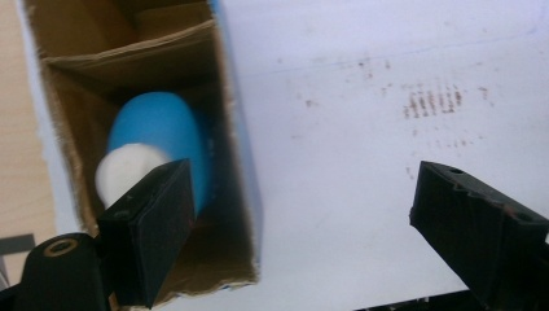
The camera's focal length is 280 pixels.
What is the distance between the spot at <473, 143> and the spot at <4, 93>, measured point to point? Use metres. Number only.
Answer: 0.554
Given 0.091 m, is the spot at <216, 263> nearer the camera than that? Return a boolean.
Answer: false
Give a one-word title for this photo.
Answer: Gripper
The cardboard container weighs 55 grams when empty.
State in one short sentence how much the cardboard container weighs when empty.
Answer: The empty cardboard container weighs 55 grams.
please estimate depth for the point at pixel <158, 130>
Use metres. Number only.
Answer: 0.152
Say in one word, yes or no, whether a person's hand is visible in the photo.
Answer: No
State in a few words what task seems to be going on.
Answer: Picking or placing an object
